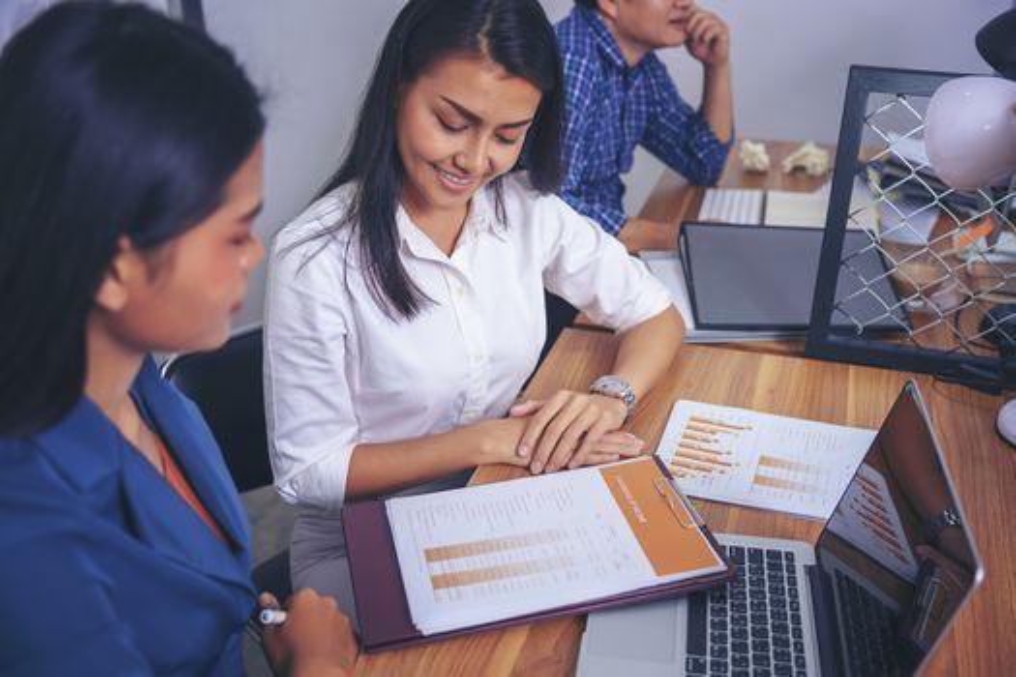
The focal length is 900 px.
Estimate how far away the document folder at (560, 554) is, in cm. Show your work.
Edge pixels: (351, 584), (706, 525)
Physical size ≈ 33.1 cm
Apparent size = √((706 - 351)² + (584 - 525)²) = 360 px
Distance = focal length · physical size / apparent size = 900 · 33.1 / 360 = 82.8 cm
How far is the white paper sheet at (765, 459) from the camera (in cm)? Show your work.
Edge pixels: (658, 442), (852, 476)
Physical size ≈ 23.4 cm
Apparent size = √((852 - 658)² + (476 - 442)²) = 197 px
Distance = focal length · physical size / apparent size = 900 · 23.4 / 197 = 106.9 cm
